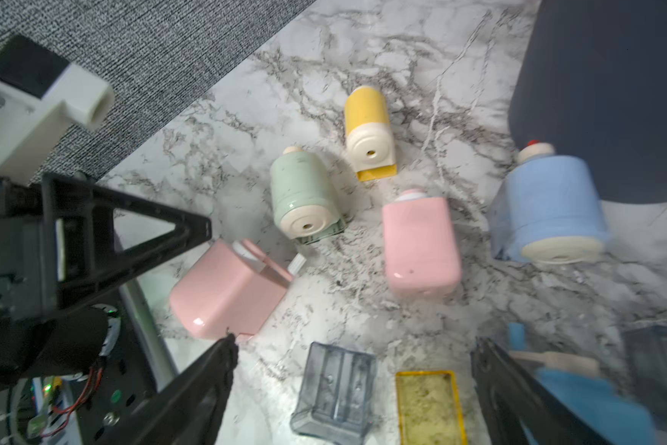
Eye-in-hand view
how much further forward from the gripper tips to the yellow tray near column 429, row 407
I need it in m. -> 0.057
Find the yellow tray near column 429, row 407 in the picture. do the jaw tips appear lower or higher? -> higher
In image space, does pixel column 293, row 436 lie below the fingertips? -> yes
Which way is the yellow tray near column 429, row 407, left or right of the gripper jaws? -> right
